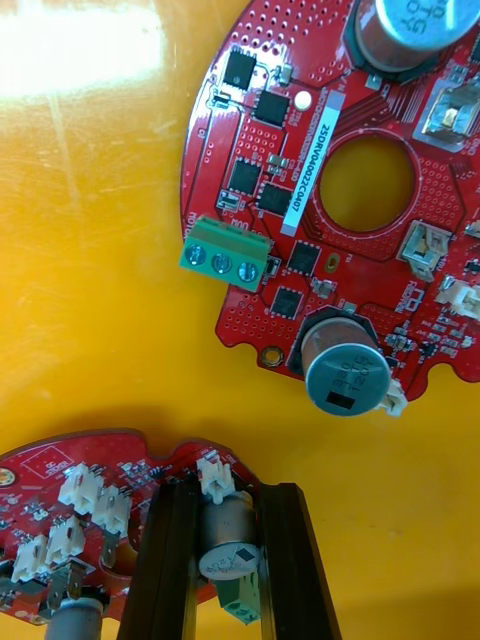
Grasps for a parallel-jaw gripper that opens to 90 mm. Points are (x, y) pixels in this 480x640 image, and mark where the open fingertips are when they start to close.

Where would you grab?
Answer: [[215, 317], [243, 169]]

